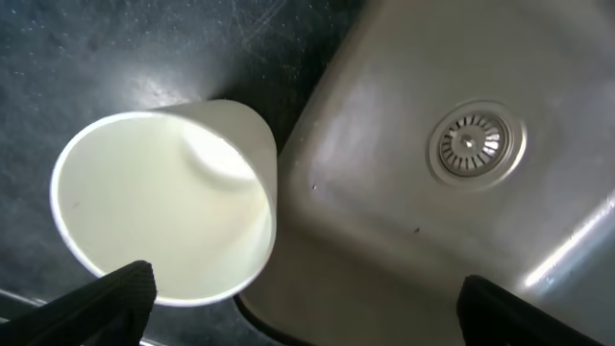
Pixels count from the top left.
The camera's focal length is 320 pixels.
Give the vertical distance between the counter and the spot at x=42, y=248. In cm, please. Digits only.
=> 0.0
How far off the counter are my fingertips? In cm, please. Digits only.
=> 10.4
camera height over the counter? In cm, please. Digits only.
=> 17.9
